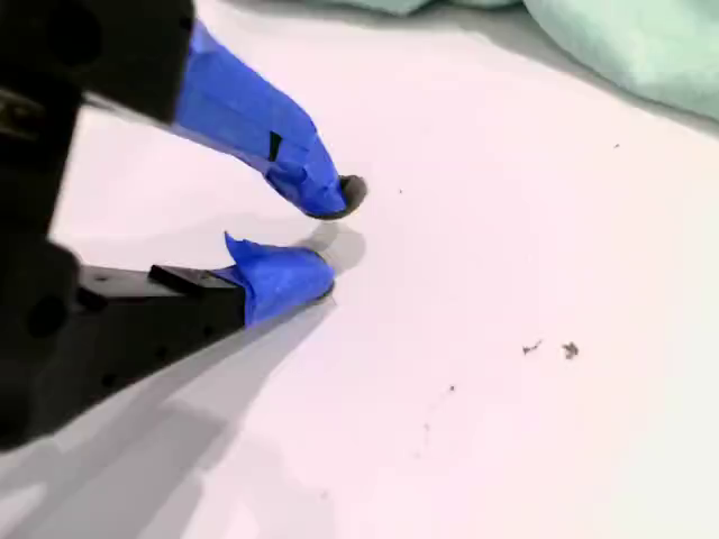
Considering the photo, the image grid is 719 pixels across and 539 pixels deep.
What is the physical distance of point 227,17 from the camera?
23.5 centimetres

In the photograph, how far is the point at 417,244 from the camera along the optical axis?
0.144 metres

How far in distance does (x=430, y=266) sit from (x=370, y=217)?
0.028m

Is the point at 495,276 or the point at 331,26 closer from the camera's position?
the point at 495,276

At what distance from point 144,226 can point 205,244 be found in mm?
24

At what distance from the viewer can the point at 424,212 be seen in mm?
151

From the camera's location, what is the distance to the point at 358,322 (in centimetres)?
13.1

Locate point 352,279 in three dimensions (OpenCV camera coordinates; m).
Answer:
(-0.009, 0.006, 0.139)

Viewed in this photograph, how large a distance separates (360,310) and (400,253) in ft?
0.077

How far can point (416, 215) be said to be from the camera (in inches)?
5.95

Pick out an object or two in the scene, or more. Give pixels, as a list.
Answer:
- shirt [640,46]

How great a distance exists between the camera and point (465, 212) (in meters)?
0.150

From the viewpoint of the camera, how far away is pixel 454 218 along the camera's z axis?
14.9 centimetres

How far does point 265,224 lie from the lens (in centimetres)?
15.5

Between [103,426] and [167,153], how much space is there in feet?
0.350

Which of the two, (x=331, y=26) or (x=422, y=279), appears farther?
(x=331, y=26)

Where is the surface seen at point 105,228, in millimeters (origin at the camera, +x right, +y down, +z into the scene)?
(-91, -11, 161)
